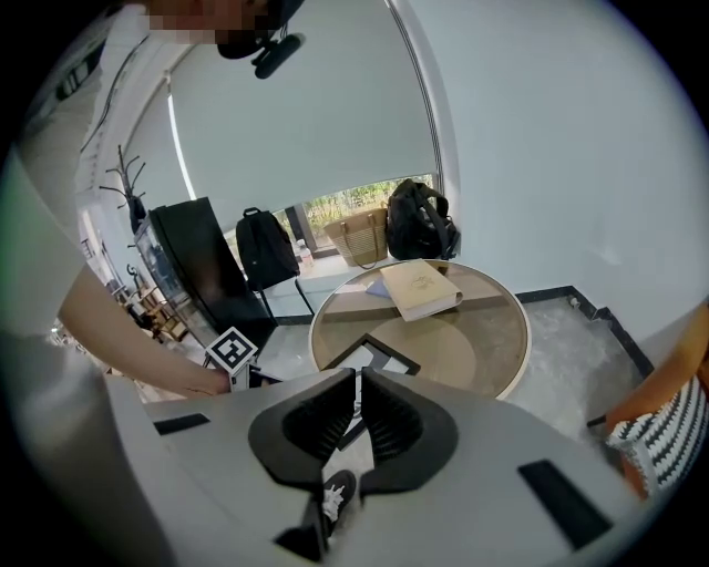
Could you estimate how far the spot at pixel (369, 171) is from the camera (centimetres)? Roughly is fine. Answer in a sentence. In this image, the depth of the spot at pixel (369, 171) is roughly 84 cm.
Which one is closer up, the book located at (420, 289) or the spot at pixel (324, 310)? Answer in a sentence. Of the book located at (420, 289) and the spot at pixel (324, 310), the shallower in depth is the book located at (420, 289).
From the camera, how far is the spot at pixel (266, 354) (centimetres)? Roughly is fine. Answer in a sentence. Seen from the camera, the spot at pixel (266, 354) lies at a depth of 113 cm.
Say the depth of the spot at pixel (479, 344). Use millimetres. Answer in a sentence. The distance from the camera to the spot at pixel (479, 344) is 332 mm.
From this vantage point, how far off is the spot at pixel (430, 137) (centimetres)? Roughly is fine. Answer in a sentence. The spot at pixel (430, 137) sits 69 cm from the camera.
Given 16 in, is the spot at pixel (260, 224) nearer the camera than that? no
